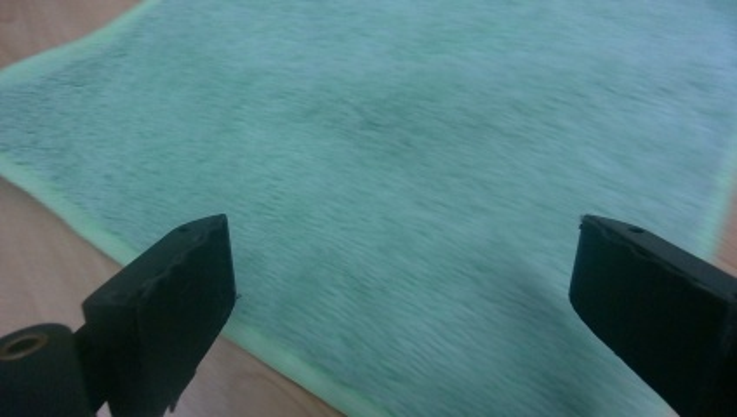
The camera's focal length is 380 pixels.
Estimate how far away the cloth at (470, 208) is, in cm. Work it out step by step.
True size ≈ 23.6 cm
Edges: (53, 208), (722, 208)
Apparent size = 722 − 53 = 669 px
Depth = focal length × true size / apparent size = 380 × 23.6 / 669 = 13.4 cm
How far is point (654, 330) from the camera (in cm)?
6.9
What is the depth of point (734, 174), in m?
0.131
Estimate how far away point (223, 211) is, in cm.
13.6
